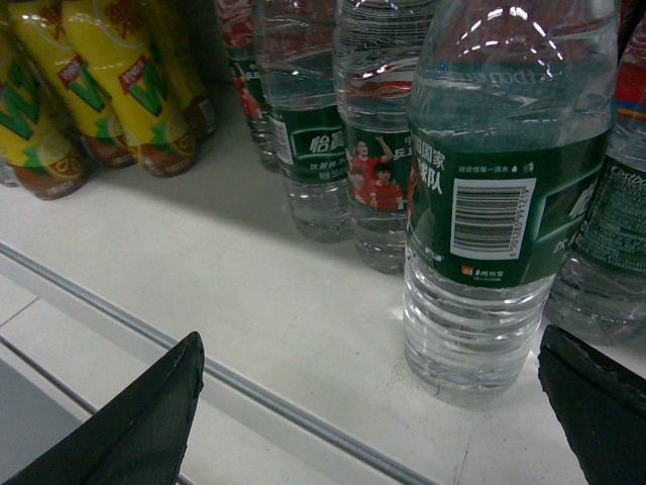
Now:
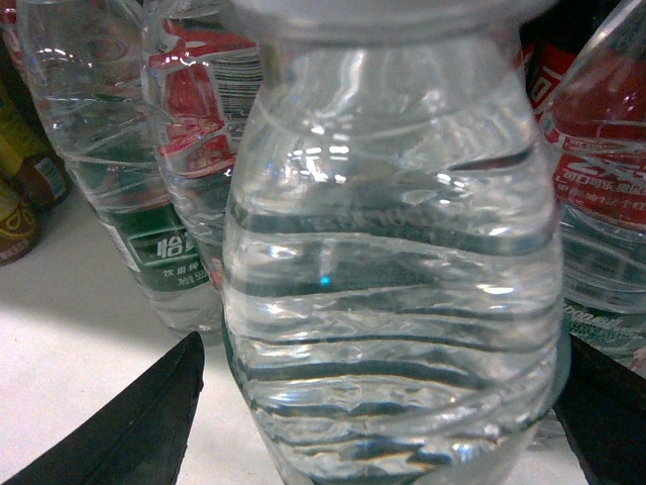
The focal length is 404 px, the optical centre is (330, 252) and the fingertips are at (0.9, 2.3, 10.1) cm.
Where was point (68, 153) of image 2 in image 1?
[271, 63]
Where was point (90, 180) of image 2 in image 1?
[277, 85]
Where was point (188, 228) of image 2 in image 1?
[343, 120]
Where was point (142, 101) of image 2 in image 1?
[334, 23]
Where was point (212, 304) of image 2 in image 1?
[338, 201]
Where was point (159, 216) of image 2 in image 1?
[318, 117]
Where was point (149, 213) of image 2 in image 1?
[312, 113]
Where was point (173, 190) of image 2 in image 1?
[340, 88]
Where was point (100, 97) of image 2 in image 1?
[304, 20]
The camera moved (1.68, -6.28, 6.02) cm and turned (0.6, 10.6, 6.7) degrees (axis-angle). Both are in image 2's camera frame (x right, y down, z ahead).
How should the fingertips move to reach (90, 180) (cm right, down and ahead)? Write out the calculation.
Match in image 1: (277, 85)
Lens distortion: small
With the camera's turn undone = (277, 85) rotated by (-0.6, -10.6, -6.7) degrees = (179, 94)
Parallax in x = 179 − 90 = 89 px
Pixels from centre = 179 − 330 = -151 px
Depth = (focal length × move right − pixels from centre × move ahead) / parallax = (404 × 1.68 − (-151) × 6.02) / 89 = (678.72 − (-909.02)) / 89 = 1587.74 / 89 = 17.8 cm
Right of the camera = (x − centre x) × depth / focal length = (90 − 330) × 17.8 / 404 = -10.6 cm
Down from the camera = (y − centre y) × depth / focal length = (180 − 252) × 17.8 / 404 = -3.2 cm
From the fingertips = (right, down, depth) − fingertips = (-10.6, -3.2, 17.8) − (0.9, 2.3, 10.1) = (-11.5, -5.5, 7.7) cm
Would the fingertips close on that exact spot? no
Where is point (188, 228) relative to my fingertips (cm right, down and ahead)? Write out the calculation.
Match in image 1: (343, 120)
Lens distortion: small
With the camera's turn undone = (343, 120) rotated by (-0.6, -10.6, -6.7) degrees = (252, 127)
Parallax in y = 127 − 228 = -101 px
Pixels from centre = 127 − 252 = -125 px
Depth = (focal length × move down − pixels from centre × move ahead) / parallax = (404 × (-6.28) − (-125) × 6.02) / (-101) = (-2537.12 − (-752.5)) / (-101) = -1784.62 / (-101) = 17.7 cm
Right of the camera = (x − centre x) × depth / focal length = (188 − 330) × 17.7 / 404 = -6.2 cm
Down from the camera = (y − centre y) × depth / focal length = (228 − 252) × 17.7 / 404 = -1.1 cm
From the fingertips = (right, down, depth) − fingertips = (-6.2, -1.1, 17.7) − (0.9, 2.3, 10.1) = (-7.1, -3.4, 7.6) cm
Would the fingertips close on that exact spot? no
